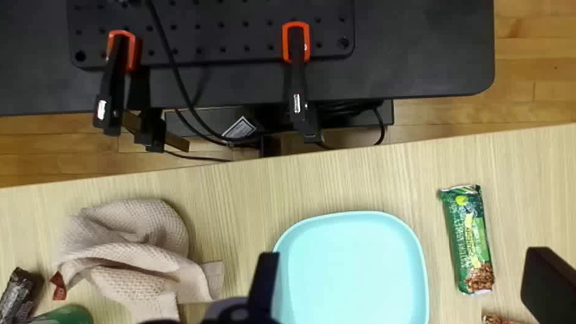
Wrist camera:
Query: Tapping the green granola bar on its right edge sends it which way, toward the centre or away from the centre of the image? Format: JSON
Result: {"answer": "toward the centre"}
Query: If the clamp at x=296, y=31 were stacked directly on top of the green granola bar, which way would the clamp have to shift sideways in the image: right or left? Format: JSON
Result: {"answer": "right"}
